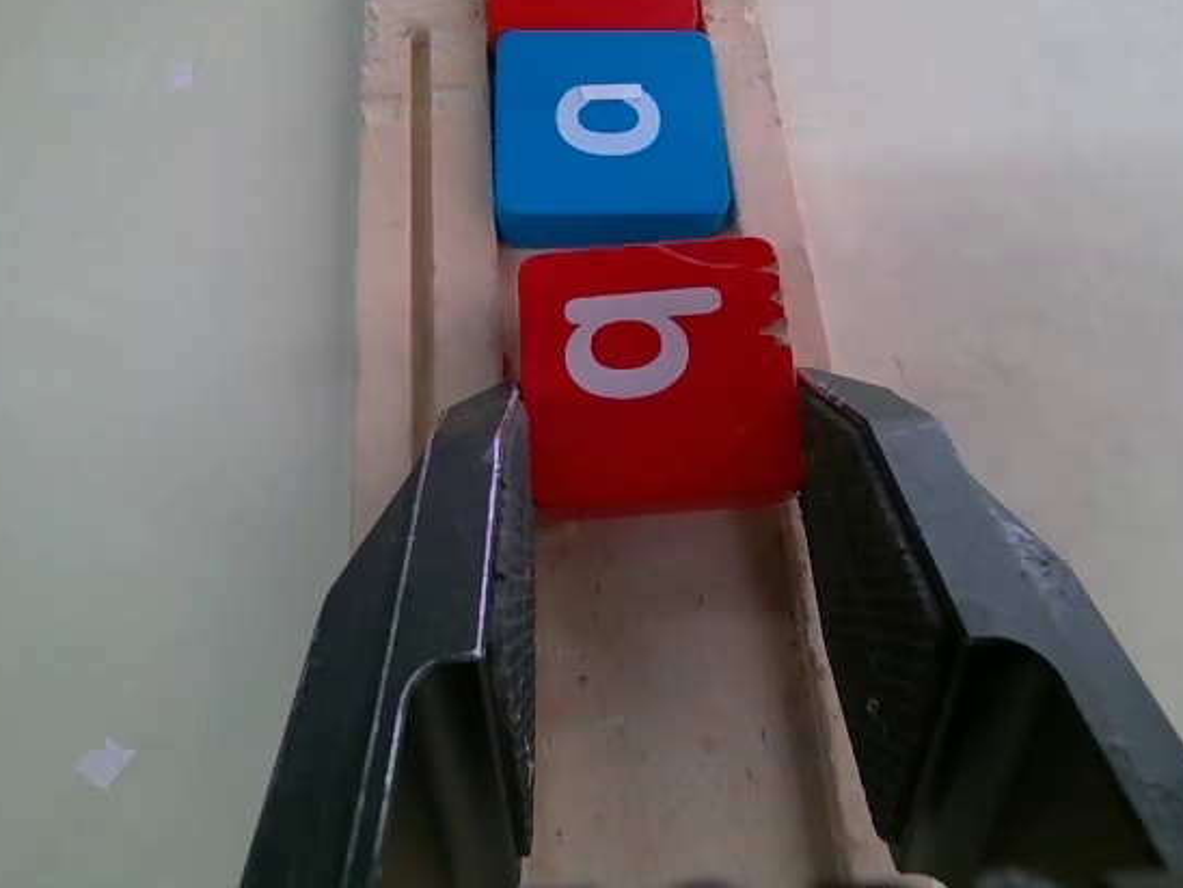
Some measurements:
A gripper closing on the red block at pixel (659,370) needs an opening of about 0.031 metres.
